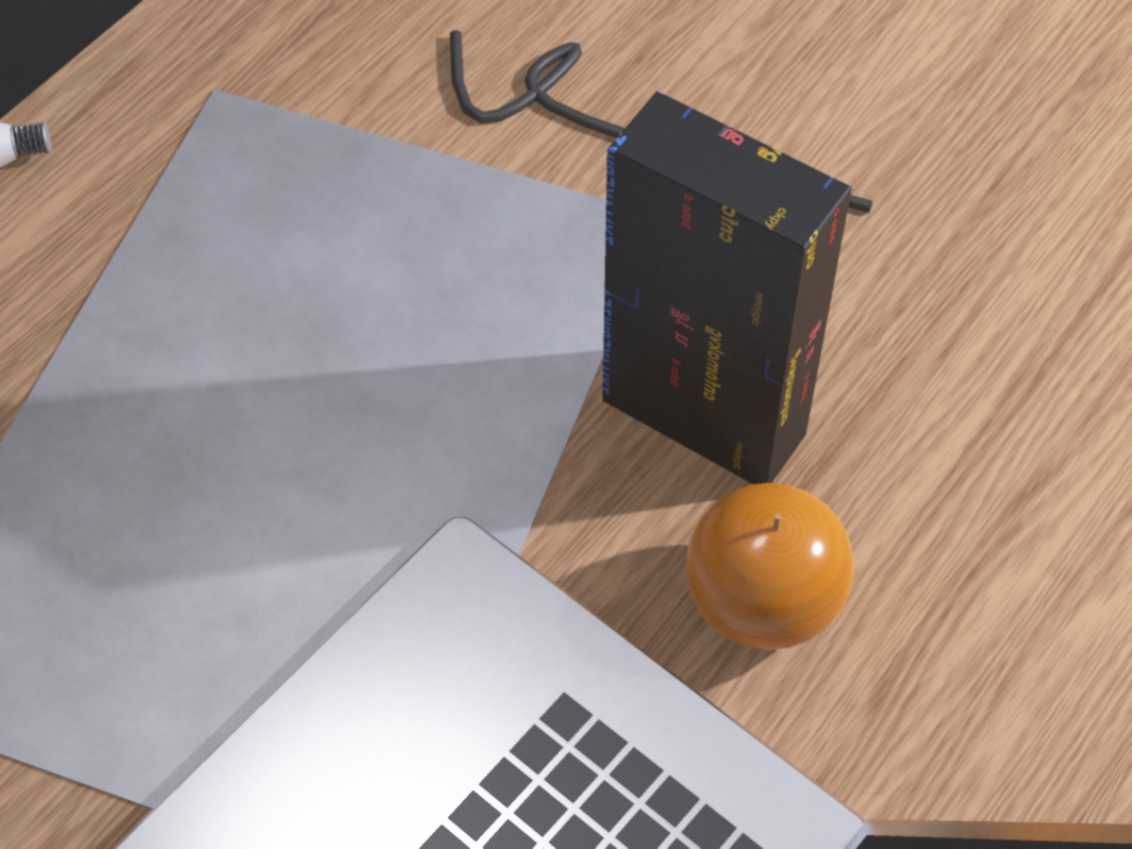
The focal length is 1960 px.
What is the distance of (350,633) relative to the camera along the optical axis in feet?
2.758

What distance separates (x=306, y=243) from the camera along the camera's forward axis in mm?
967

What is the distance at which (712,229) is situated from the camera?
0.764 metres

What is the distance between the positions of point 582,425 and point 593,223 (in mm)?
118

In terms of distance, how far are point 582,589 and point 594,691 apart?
5.7 centimetres

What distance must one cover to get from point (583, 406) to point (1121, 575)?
254 mm

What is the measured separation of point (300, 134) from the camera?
1.005 metres

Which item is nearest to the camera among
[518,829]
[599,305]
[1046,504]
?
[518,829]

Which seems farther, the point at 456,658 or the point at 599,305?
the point at 599,305

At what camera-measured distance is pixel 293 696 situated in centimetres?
82.5

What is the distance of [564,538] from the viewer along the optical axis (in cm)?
88.0

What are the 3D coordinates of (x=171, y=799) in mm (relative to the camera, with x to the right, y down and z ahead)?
(-161, 153, 801)

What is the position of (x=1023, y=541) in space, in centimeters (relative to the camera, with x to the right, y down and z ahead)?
(20.5, 5.2, 87.8)

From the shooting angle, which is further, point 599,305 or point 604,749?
point 599,305

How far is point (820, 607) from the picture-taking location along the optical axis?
0.809 m

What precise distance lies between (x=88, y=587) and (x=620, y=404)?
253mm

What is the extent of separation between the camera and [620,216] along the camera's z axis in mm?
794
